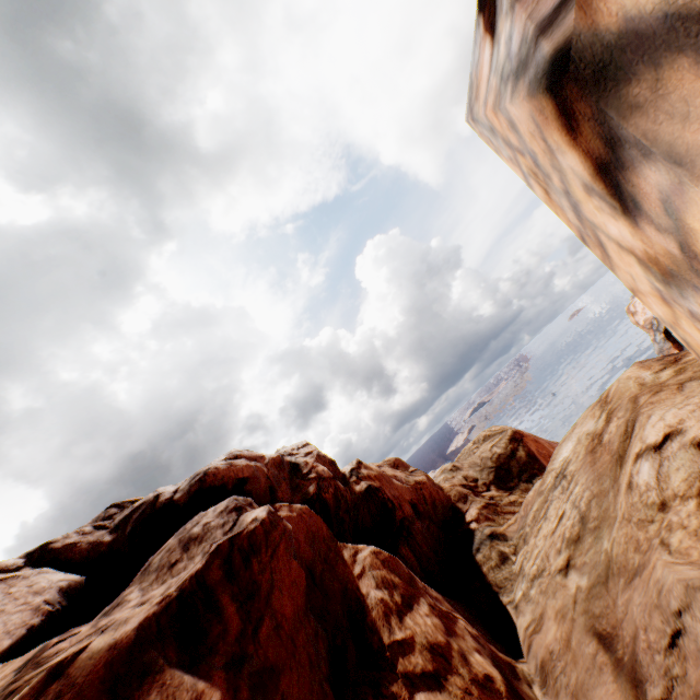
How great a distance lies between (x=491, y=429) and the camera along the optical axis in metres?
28.6

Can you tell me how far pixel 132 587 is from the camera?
8.02m

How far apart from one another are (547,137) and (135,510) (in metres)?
13.9

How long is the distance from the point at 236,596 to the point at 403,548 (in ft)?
32.7

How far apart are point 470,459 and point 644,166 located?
26606mm

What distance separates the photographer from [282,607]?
745 centimetres

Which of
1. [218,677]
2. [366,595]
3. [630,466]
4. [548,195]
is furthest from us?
[366,595]

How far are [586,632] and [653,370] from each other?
7178 mm

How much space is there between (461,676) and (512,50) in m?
11.0

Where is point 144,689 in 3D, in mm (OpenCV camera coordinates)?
(-2751, 4556, 4695)

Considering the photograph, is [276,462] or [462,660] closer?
[462,660]

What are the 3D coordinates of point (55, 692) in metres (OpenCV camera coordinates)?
(-3.58, 4.17, 4.25)

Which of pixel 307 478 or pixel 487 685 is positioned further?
pixel 307 478

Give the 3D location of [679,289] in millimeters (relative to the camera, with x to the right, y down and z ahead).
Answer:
(2775, -511, 2945)

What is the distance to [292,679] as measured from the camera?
6543 mm

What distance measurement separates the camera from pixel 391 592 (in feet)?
32.7

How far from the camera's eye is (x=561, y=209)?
4719 mm

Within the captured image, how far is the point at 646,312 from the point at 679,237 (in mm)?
44573

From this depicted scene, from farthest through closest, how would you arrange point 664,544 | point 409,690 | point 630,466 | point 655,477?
point 630,466 → point 655,477 → point 409,690 → point 664,544

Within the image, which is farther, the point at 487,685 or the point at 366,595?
the point at 366,595

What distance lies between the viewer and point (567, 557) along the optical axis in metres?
10.0

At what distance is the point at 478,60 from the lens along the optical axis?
5.45 metres

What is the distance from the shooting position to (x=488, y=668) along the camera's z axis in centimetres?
815
